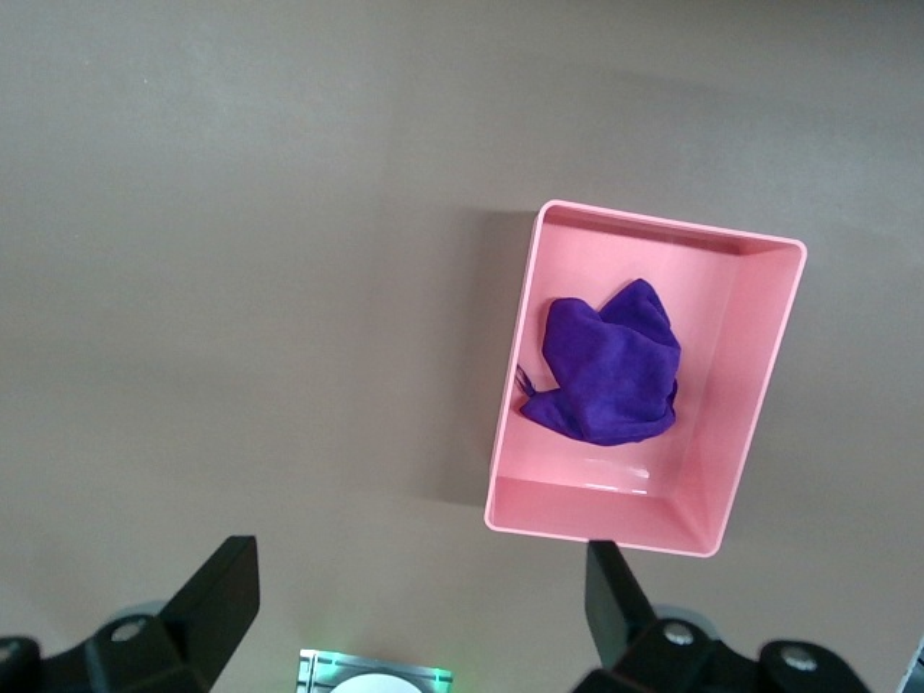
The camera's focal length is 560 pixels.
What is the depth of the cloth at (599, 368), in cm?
60.0
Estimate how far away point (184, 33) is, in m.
0.532
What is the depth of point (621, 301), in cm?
59.0
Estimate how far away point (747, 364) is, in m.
0.558
